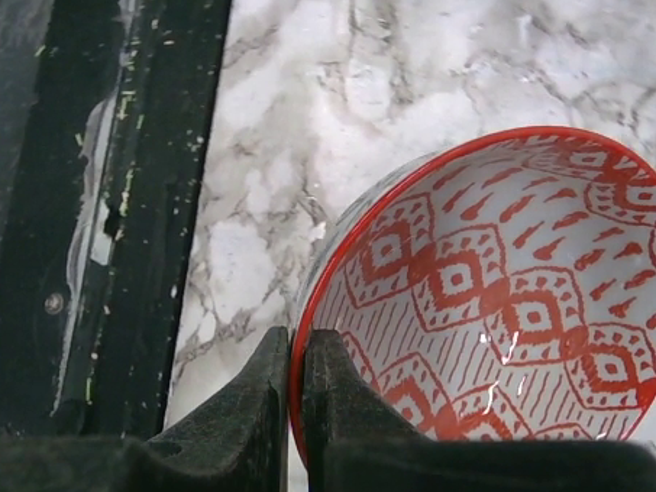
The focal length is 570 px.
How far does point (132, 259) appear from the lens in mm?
336

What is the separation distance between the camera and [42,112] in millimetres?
369

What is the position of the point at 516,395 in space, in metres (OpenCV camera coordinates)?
(0.063, 0.050, 0.189)

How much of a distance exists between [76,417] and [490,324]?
0.244 metres

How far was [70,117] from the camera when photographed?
36.3 centimetres

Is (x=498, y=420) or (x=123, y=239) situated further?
(x=123, y=239)

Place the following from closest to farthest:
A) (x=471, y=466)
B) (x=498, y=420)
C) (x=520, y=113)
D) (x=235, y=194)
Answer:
(x=471, y=466), (x=498, y=420), (x=520, y=113), (x=235, y=194)

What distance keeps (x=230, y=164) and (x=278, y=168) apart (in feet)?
0.097

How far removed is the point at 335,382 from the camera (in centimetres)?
10.2

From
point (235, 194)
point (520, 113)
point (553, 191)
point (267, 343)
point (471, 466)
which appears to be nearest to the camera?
point (471, 466)

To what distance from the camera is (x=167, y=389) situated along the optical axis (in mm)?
315

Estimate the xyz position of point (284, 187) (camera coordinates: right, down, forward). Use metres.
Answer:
(-0.025, -0.033, 0.327)

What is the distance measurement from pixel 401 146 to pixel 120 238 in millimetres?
174

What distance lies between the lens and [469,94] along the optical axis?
0.317m

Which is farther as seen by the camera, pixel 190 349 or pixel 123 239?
pixel 123 239

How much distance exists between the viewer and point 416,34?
332 mm

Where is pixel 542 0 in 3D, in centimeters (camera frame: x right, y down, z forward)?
(11.9, -13.7, 32.1)

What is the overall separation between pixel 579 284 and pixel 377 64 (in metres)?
0.198

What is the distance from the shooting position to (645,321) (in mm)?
169

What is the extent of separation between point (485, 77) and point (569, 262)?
171 millimetres

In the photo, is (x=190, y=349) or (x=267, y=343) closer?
(x=267, y=343)

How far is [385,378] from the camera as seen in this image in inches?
7.23

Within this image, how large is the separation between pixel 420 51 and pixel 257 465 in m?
0.302
